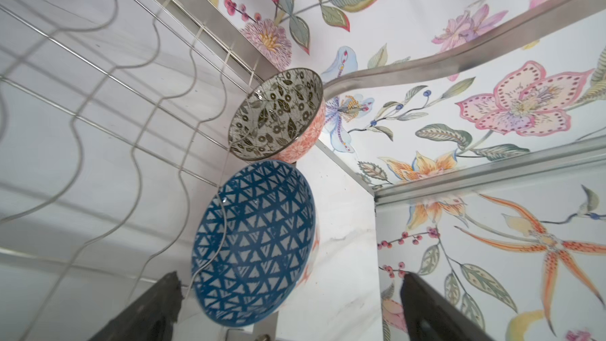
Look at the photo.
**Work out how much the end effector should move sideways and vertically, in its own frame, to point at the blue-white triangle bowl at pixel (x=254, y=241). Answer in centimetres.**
3.1 centimetres left, 7.6 centimetres down

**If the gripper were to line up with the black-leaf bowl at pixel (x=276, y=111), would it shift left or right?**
Left

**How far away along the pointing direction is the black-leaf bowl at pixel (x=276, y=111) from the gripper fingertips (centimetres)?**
About 22.5 centimetres

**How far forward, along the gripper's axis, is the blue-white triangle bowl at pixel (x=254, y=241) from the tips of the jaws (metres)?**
About 0.095 metres

